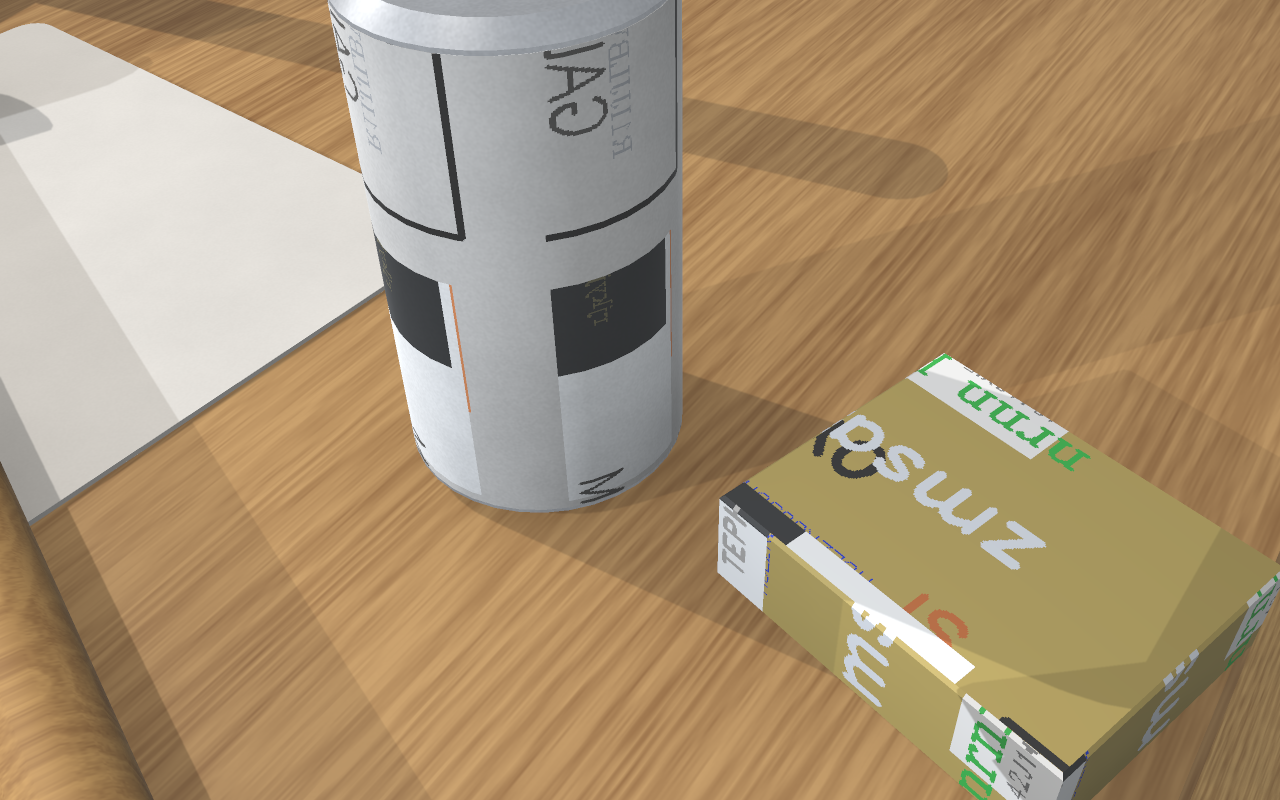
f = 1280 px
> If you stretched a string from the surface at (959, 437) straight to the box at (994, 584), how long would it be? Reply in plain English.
That's roughly 40 mm.
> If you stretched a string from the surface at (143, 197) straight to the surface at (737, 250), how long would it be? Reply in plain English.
That's roughly 184 mm.
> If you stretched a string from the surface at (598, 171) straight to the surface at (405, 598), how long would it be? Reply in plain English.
That's roughly 105 mm.
